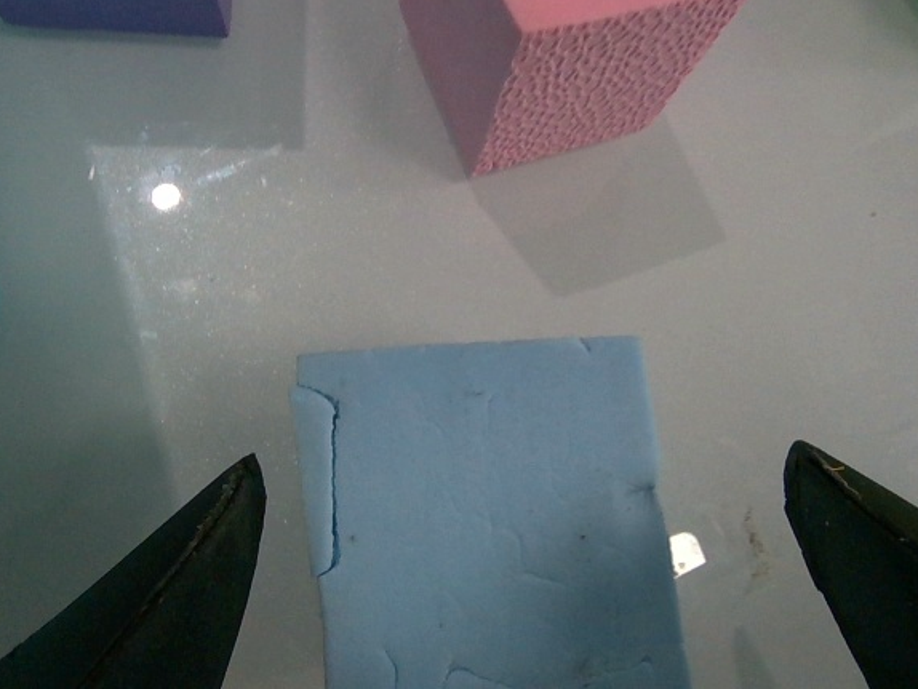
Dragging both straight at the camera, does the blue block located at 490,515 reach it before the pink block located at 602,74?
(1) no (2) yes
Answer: (2)
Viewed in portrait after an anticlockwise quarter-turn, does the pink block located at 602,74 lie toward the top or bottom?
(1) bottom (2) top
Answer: (2)
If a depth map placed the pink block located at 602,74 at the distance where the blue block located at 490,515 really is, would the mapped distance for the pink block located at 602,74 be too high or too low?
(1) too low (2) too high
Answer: (1)
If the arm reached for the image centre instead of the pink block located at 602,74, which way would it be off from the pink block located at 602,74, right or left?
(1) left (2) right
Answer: (1)
